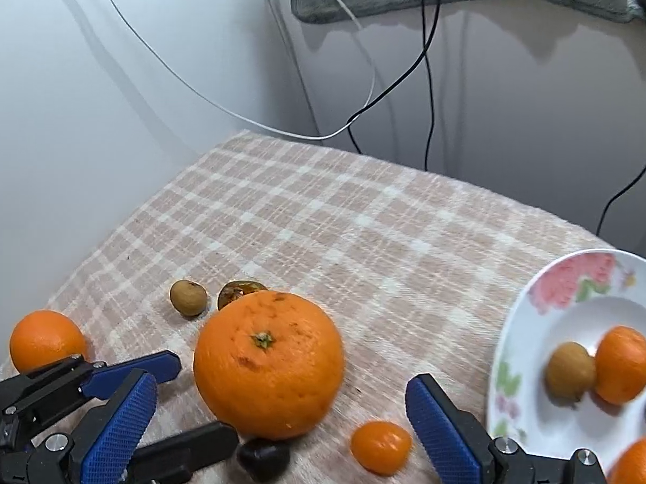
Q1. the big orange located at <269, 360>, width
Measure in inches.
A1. 2.7

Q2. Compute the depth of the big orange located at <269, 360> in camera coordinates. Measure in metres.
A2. 0.132

